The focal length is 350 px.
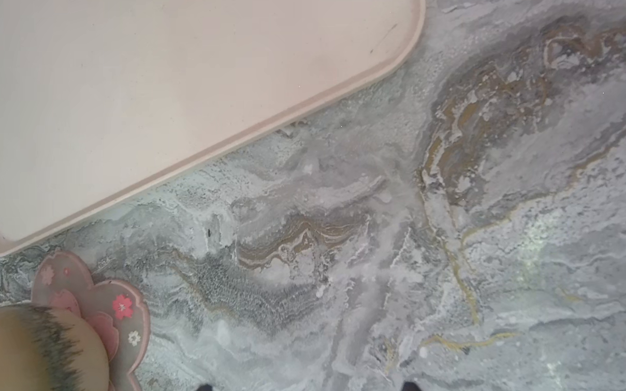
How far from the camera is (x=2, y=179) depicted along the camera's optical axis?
29.9 centimetres

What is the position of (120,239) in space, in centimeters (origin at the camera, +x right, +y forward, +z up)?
(-14.4, 25.6, -3.1)

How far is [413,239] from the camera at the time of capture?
19.3cm

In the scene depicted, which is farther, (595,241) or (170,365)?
(170,365)

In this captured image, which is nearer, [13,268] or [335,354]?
[335,354]

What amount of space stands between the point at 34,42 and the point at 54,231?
162 millimetres

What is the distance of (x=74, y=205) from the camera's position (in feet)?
0.89

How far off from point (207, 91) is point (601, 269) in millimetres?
242

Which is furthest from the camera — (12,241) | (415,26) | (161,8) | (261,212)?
(12,241)

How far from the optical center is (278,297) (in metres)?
0.21

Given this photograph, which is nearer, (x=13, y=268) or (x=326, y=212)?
(x=326, y=212)

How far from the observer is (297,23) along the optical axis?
8.75 inches

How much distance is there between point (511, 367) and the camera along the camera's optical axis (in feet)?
0.57

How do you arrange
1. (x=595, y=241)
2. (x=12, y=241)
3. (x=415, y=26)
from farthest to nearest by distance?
(x=12, y=241)
(x=415, y=26)
(x=595, y=241)

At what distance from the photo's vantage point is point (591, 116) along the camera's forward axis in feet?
0.57

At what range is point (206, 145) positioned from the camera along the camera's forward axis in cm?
23.7

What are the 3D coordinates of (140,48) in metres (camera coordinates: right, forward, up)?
(-0.130, 0.261, 0.103)

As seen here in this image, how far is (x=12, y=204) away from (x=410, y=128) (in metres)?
0.33

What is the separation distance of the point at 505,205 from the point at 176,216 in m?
0.20

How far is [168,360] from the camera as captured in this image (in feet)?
0.77

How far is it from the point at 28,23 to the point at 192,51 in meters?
0.18

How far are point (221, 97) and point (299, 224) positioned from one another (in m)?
0.10

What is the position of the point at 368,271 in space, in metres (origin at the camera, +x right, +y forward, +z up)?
(0.031, 0.199, -0.041)
